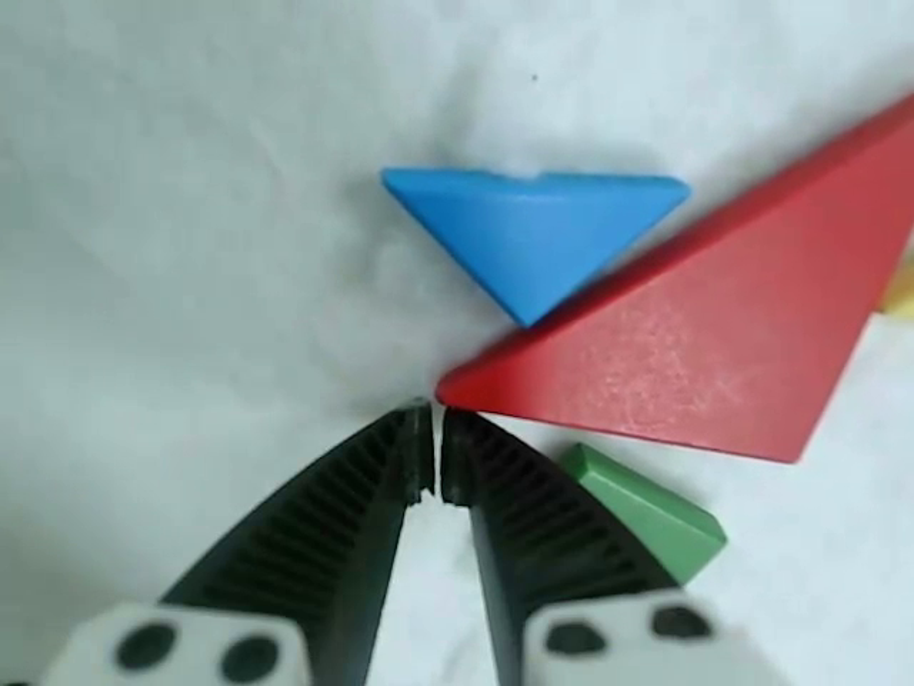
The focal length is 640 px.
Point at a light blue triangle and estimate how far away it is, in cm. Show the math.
Pixel: (537, 222)
Edges: (531, 324), (536, 176)
Span in pixels = √((536 - 531)² + (324 - 176)²) = 148 px
Physical span ≈ 2.4 cm
Distance = focal length · physical span / span in pixels = 640 · 2.4 / 148 = 10.4 cm
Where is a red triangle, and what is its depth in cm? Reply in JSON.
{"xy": [686, 352], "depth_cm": 11.1}
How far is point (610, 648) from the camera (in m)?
0.072
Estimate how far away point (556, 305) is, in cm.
11.5
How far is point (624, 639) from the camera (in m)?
0.073
